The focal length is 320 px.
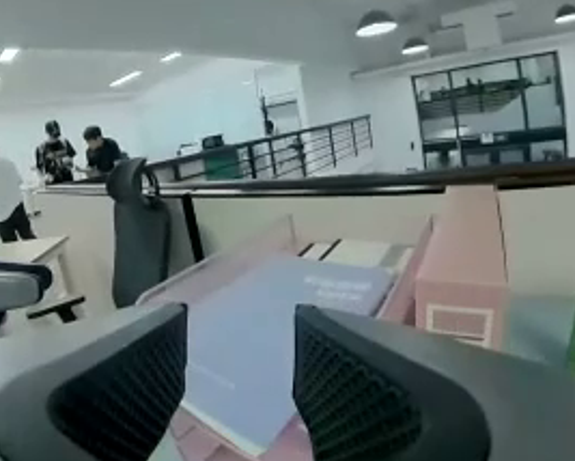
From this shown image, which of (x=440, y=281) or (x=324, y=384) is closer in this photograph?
(x=324, y=384)

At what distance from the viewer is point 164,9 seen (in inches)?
101.02

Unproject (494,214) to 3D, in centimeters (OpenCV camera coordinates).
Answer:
(19.8, -0.8, 29.4)

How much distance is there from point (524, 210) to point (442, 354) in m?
0.690

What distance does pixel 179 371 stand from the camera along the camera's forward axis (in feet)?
0.350

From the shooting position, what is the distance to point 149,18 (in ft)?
8.127

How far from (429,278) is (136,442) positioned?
0.625 feet

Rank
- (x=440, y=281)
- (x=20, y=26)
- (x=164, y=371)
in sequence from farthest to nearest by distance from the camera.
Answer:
(x=20, y=26), (x=440, y=281), (x=164, y=371)

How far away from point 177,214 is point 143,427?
3.542ft

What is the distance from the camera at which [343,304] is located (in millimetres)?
343

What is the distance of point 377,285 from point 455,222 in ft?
0.370

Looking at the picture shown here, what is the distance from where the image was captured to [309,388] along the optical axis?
10.9cm

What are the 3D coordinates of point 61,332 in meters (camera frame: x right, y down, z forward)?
(-0.056, 0.029, 0.072)

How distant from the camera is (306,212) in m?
0.869

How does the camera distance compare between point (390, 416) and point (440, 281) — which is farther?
point (440, 281)

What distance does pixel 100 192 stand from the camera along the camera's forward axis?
1.484m

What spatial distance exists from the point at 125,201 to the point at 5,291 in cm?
97.6

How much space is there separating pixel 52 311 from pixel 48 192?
1109 mm

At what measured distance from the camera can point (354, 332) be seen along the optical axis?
0.308ft

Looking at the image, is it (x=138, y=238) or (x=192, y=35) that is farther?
(x=192, y=35)

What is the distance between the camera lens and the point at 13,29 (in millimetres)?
1579

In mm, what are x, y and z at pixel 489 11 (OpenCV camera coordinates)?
(3845, -3652, 4581)

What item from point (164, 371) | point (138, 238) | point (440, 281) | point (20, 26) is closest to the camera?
point (164, 371)
